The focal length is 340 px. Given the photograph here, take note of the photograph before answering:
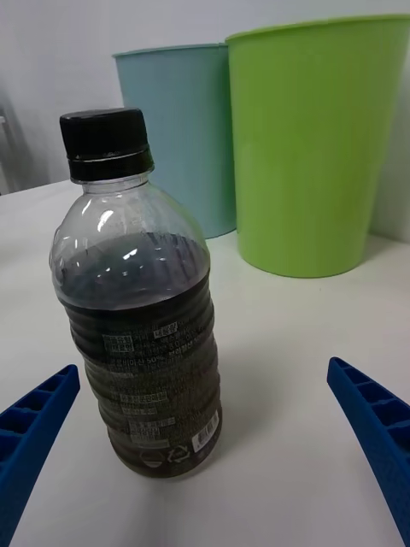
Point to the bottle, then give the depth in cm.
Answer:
(137, 299), 12.5 cm

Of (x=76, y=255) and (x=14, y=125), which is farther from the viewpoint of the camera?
(x=14, y=125)

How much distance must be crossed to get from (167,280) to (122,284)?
0.056ft

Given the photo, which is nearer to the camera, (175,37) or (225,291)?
(225,291)

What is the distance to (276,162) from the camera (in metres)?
0.311

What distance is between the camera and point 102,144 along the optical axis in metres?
0.113

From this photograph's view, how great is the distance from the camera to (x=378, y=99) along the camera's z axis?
0.904 feet

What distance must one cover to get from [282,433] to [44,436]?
147 mm

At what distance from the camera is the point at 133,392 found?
14.7 cm

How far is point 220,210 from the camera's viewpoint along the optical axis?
44.8 centimetres

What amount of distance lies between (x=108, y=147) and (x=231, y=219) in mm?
360

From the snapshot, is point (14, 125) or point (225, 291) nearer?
point (225, 291)

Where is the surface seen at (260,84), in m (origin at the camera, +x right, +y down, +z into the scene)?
(0.051, -0.164, 0.285)

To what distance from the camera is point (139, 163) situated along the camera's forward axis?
0.401 ft

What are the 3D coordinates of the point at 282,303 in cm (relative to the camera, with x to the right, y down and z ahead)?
(7.7, 2.7, 32.3)

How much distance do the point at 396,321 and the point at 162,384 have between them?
232mm

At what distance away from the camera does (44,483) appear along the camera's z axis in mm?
190

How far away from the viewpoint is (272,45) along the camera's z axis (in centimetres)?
26.3
